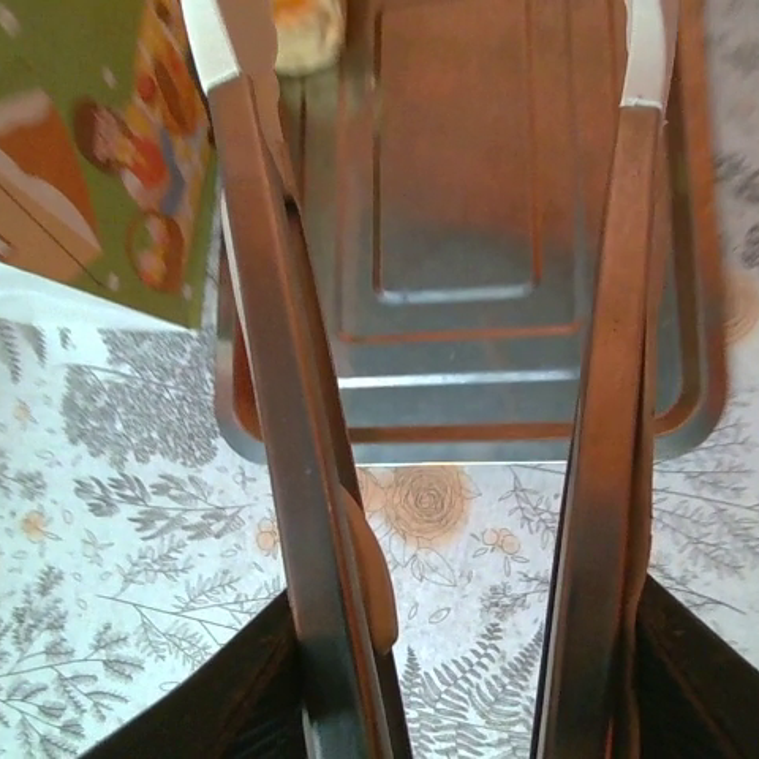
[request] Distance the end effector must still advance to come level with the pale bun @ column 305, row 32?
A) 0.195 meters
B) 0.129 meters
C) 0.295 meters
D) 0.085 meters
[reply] C)
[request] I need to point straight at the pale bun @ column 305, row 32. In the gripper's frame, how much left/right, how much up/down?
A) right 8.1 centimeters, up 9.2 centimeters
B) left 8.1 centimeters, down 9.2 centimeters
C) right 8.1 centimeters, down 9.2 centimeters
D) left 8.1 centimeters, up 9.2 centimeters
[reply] D)
